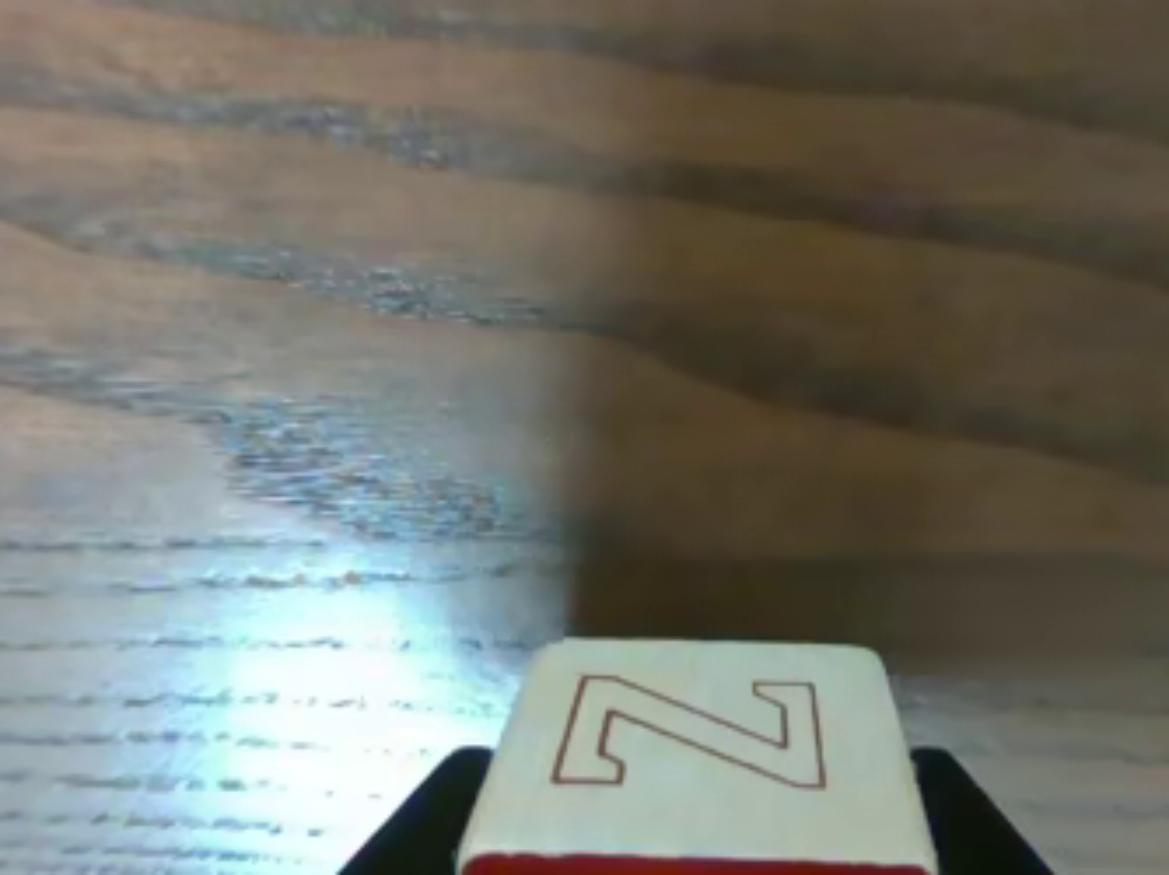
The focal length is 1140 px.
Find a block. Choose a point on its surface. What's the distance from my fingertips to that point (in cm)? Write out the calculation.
Where the fingertips would meet: pixel (673, 812), depth ≈ 9.5 cm
Block: pixel (694, 852), depth ≈ 7.0 cm
Ahead = object depth − fingertip depth = 7.0 − 9.5 = -2.5 cm
Right of the fingertips ≈ 0.2 cm
Down from the fingertips ≈ -0.7 cm
Straight-line distance = √(ahead² + right² + down²) = √((-2.5)² + 0.2² + (-0.7)²) = 2.6 cm
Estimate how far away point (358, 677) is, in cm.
11.3
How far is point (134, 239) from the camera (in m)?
0.106
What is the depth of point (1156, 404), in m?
0.105
